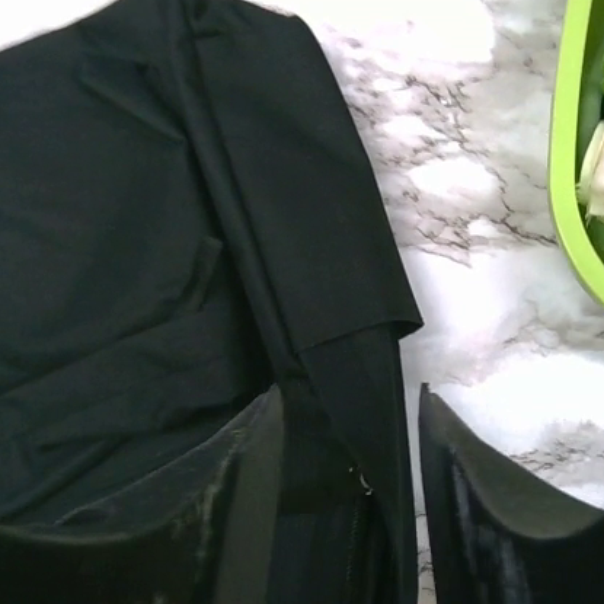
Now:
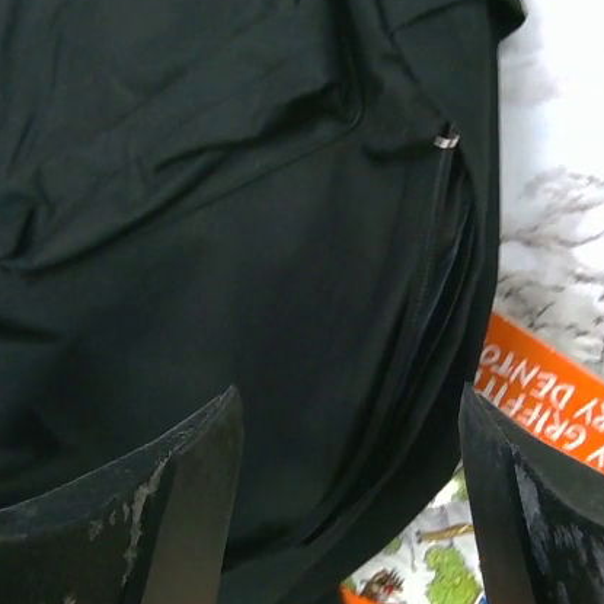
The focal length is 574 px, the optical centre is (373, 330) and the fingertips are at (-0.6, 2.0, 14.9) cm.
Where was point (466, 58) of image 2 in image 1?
[374, 390]
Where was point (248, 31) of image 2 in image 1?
[148, 330]
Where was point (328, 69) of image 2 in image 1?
[236, 381]
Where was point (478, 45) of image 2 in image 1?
[384, 373]
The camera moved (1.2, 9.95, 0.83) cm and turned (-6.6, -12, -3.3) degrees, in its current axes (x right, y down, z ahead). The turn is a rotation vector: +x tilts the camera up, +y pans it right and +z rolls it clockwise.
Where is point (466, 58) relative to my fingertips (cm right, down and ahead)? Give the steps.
In image 1: (374, 390)
Lens distortion: small
Without the rotation = (374, 390) rotated by (6.6, 12, 3.3) degrees = (494, 328)
Disparity in y = 328 - 58 = 270 px
Pixels from centre = 328 - 330 = -2 px
Depth = (focal length × move down - pixels from centre × move ahead) / disparity = (574 × 9.95 - (-2) × 0.83) / 270 = (5711.3 - (-1.66)) / 270 = 5712.96 / 270 = 21.2 cm
Right of the camera = (x - centre x) × depth / focal length = (466 - 373) × 21.2 / 574 = 3.4 cm
Down from the camera = (y - centre y) × depth / focal length = (58 - 330) × 21.2 / 574 = -10.0 cm
From the fingertips = (right, down, depth) - fingertips = (3.4, -10.0, 21.2) - (-0.6, 2.0, 14.9) = (4.0, -12.0, 6.3) cm
Is that point where the fingertips would close? no
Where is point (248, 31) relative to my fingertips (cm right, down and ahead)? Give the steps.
In image 1: (148, 330)
Lens distortion: small
Without the rotation = (148, 330) rotated by (6.6, 12, 3.3) degrees = (279, 256)
Disparity in y = 256 - 31 = 225 px
Pixels from centre = 256 - 330 = -74 px
Depth = (focal length × move down - pixels from centre × move ahead) / disparity = (574 × 9.95 - (-74) × 0.83) / 225 = (5711.3 - (-61.42)) / 225 = 5772.72 / 225 = 25.7 cm
Right of the camera ≈ -5.7 cm
Down from the camera ≈ -13.6 cm
From the fingertips = (right, down, depth) - fingertips = (-5.7, -13.6, 25.7) - (-0.6, 2.0, 14.9) = (-5.1, -15.6, 10.8) cm
Is that point where the fingertips would close? no
